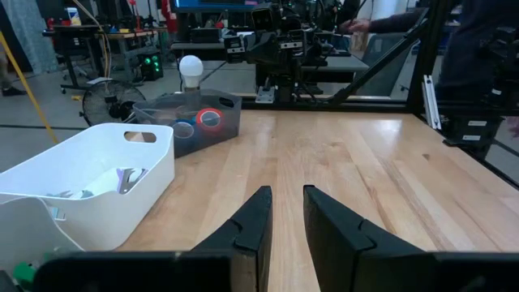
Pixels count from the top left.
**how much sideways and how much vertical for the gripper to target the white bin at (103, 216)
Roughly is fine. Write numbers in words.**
Left seventeen centimetres, then down ten centimetres.

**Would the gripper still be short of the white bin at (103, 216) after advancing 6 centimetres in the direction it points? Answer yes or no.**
Yes.

